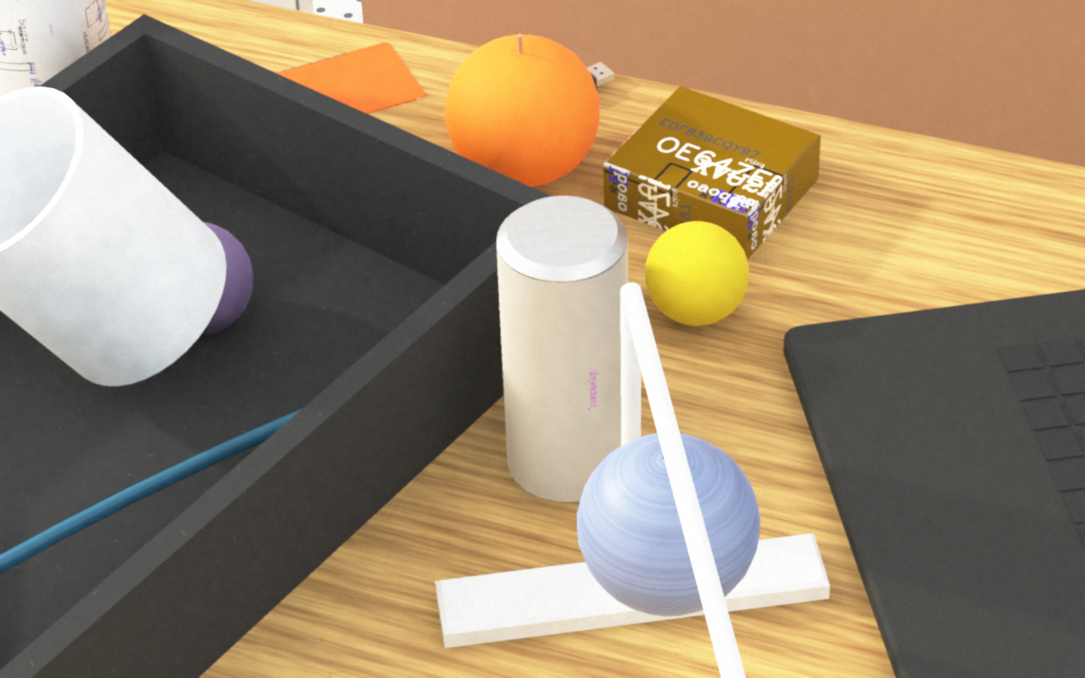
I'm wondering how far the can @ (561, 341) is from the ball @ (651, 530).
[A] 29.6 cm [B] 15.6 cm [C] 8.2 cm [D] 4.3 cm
B
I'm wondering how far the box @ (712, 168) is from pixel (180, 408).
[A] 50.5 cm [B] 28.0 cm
B
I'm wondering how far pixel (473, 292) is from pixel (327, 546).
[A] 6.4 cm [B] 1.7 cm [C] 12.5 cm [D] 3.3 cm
C
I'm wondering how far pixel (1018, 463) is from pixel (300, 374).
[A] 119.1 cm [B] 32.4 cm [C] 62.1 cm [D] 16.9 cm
B
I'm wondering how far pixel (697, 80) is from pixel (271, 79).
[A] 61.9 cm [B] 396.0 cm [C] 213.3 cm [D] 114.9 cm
A
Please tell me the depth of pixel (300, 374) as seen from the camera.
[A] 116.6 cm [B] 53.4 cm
A
